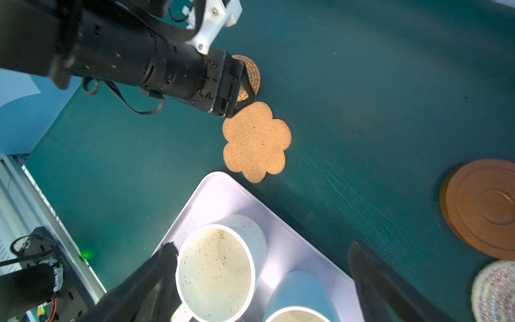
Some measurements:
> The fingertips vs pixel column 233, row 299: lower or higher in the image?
higher
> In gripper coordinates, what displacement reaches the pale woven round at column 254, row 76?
left: 0.003 m, up: 0.050 m, forward: 0.283 m
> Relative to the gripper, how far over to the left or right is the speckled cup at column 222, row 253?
left: 0.053 m
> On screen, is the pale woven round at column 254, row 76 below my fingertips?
no
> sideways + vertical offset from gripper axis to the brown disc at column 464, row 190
right: 0.260 m, down: 0.059 m
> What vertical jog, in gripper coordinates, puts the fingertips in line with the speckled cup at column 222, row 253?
down: 0.171 m
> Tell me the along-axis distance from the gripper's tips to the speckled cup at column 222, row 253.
0.118 m
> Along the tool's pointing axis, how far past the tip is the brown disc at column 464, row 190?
0.115 m
